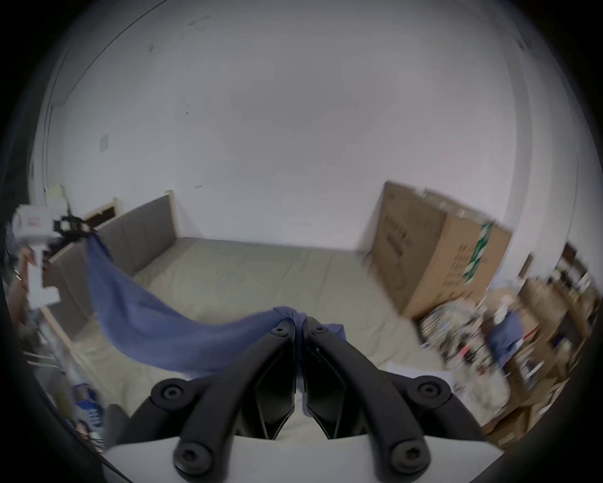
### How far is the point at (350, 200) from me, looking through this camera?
105.9 centimeters.

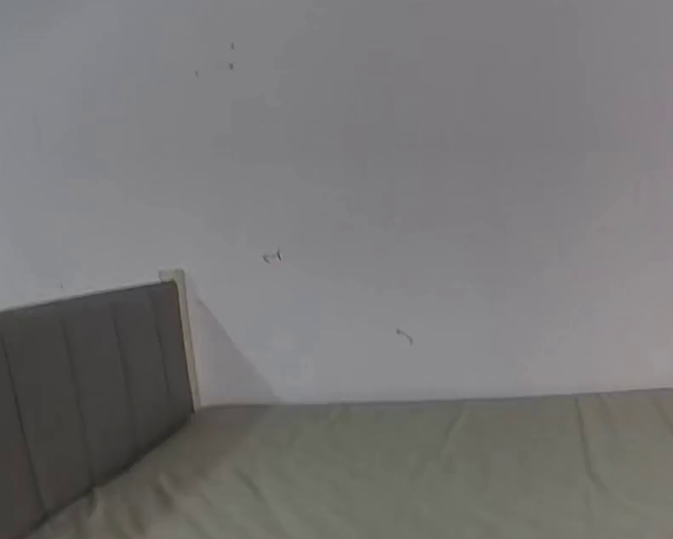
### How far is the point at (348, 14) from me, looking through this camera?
118.7 centimeters.

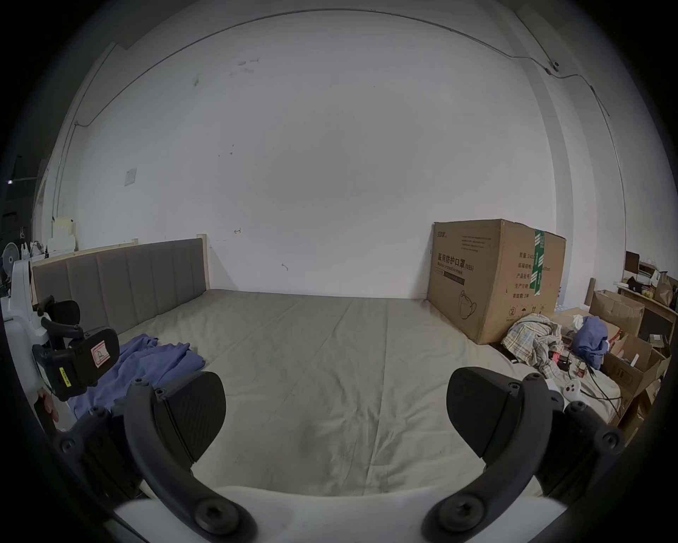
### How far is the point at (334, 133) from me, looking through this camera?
104.4 centimeters.

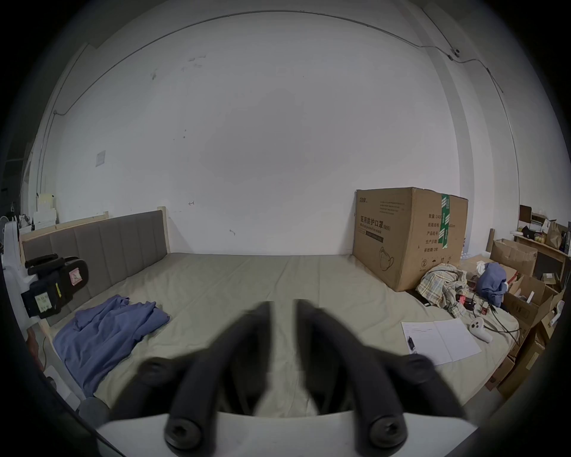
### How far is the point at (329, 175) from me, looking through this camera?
114.7 centimeters.

